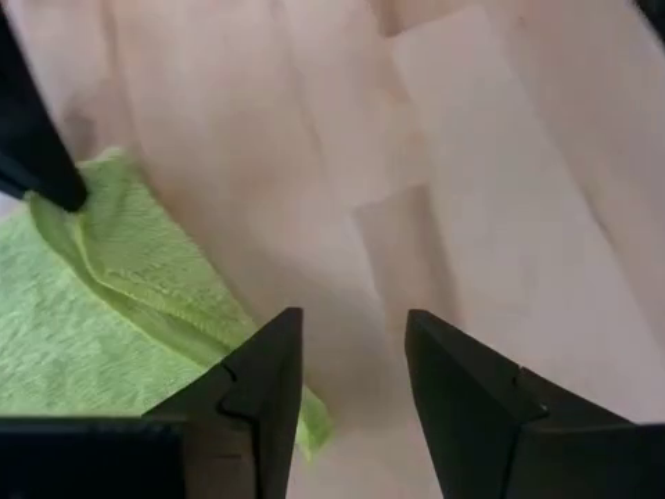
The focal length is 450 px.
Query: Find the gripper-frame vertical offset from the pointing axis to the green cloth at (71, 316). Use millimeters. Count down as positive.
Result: 36
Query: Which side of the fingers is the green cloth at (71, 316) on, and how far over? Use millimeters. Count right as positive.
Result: -119
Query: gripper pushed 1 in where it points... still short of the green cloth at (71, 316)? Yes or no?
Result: yes
